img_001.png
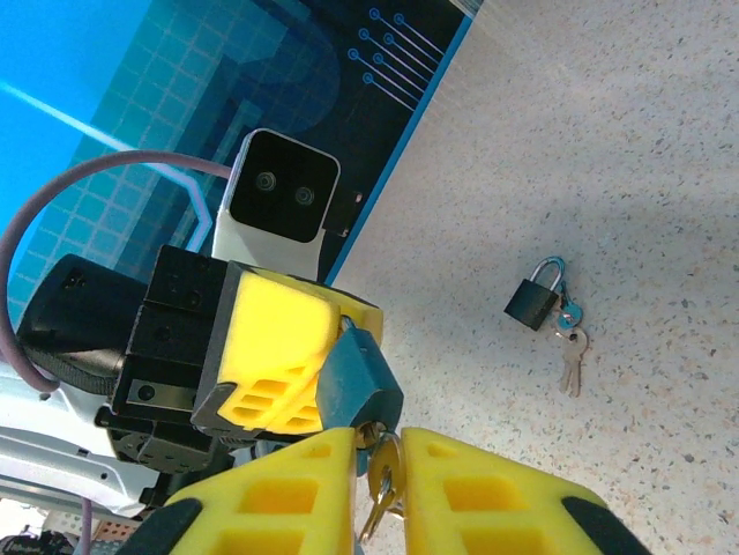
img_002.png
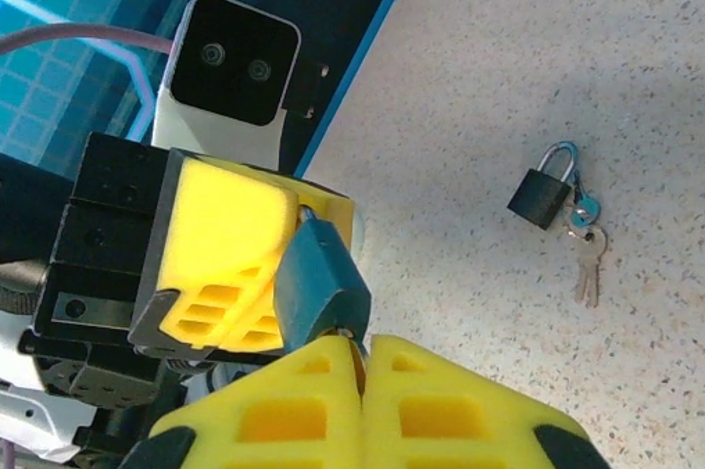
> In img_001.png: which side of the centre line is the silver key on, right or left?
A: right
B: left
A
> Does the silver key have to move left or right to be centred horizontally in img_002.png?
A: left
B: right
A
